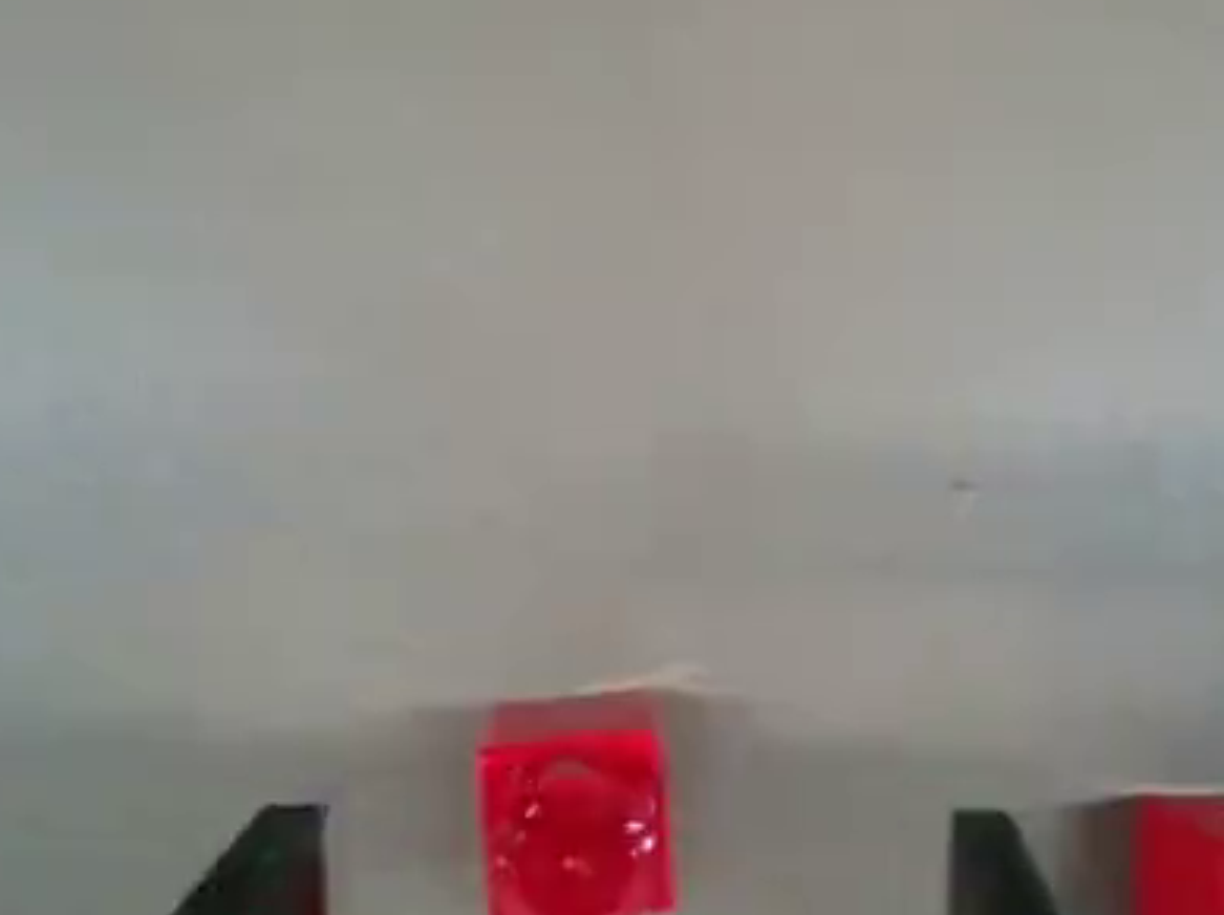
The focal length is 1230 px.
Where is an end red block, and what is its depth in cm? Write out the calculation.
Pixel: (580, 834)
Opposite edges: (476, 832), (670, 812)
Apparent size = √((670 - 476)² + (832 - 812)²) = 195 px
Actual size ≈ 3.2 cm
Depth = focal length · actual size / apparent size = 1230 · 3.2 / 195 = 20.2 cm
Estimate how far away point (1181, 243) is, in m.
0.250
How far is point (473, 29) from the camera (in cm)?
23.9
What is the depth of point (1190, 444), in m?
0.249
